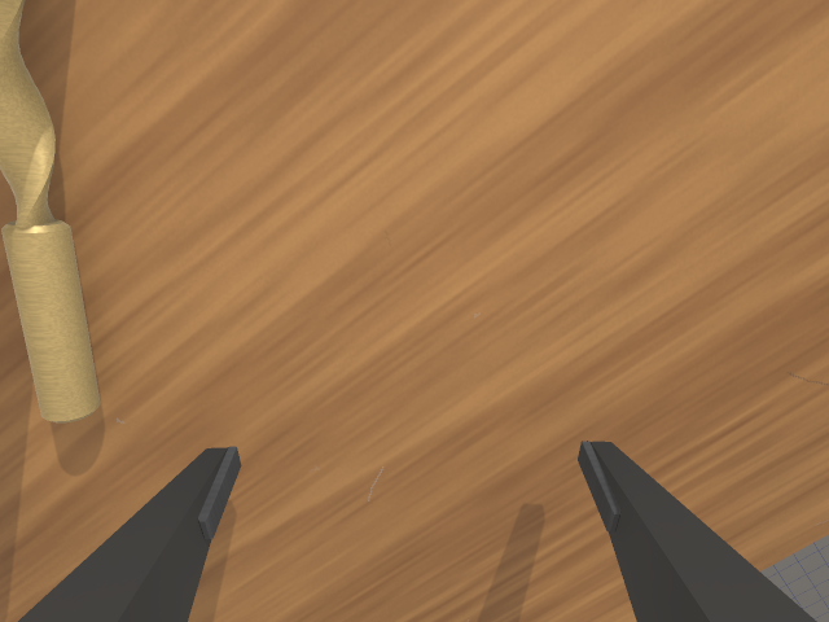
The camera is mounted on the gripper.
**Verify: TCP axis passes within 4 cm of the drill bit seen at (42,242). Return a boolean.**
false

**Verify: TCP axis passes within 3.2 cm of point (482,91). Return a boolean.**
false

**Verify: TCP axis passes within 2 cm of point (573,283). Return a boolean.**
false

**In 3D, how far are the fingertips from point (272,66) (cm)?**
Looks like 8.2 cm.

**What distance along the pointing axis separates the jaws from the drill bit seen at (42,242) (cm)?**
About 0.9 cm.

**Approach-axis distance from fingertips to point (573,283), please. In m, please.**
0.019 m.

